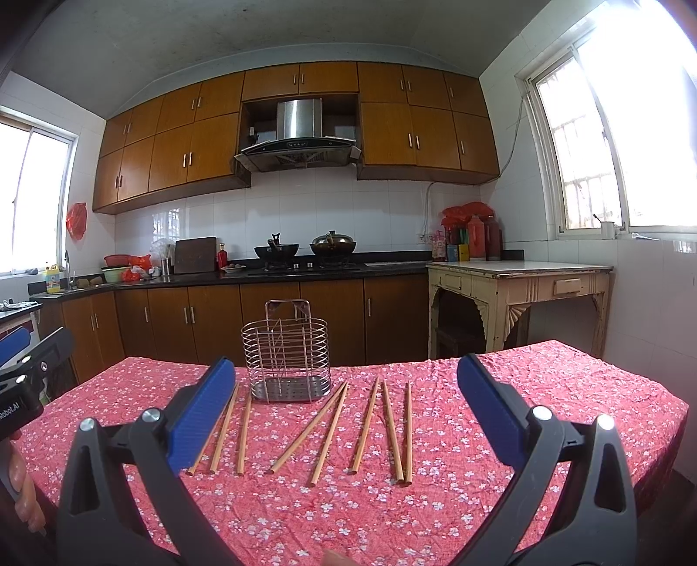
1. What's the z-distance of the surface at <455, 80> from the camera? A rough figure will do. Say it as you would aloud.
one hundred sixty centimetres
2. The surface at <301, 214> and the surface at <455, 80>: distance? A rough figure will do. Say it as you would aloud.
one hundred seventy-four centimetres
3. How far away from the viewer does the surface at <351, 109> sit? A rough figure will do. Say it as you would aloud.
one hundred eighty-three centimetres
4. Say the depth of the surface at <208, 183>. A rough figure will do. Say it as you would aloud.
one hundred sixty-seven centimetres
5. Now find how far the surface at <208, 183> is from the surface at <441, 105>. A rough figure will do. Say it as you would aloud.
one hundred eighty-five centimetres
